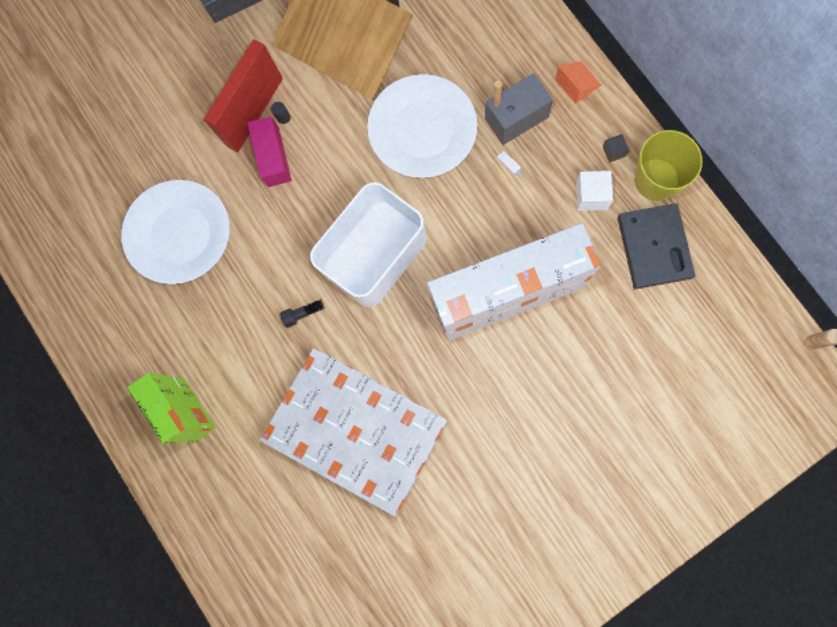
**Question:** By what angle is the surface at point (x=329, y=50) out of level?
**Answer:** 22°

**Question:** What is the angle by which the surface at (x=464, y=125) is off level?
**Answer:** 21°

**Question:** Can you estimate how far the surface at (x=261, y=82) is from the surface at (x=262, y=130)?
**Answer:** 69 millimetres

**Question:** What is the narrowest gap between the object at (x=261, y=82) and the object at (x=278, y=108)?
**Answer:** 21 millimetres

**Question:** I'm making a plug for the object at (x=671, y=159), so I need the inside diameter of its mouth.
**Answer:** 81 millimetres

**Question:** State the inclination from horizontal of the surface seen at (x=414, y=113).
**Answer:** 0°

